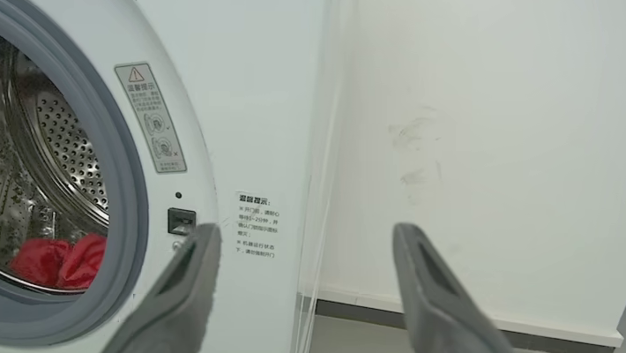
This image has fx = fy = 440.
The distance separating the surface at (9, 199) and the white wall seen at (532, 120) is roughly ninety-five centimetres.
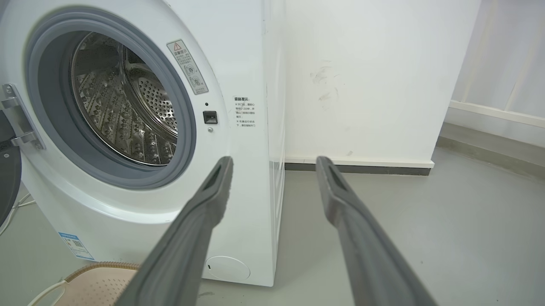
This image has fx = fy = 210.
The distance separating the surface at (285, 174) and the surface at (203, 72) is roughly eighty centimetres.
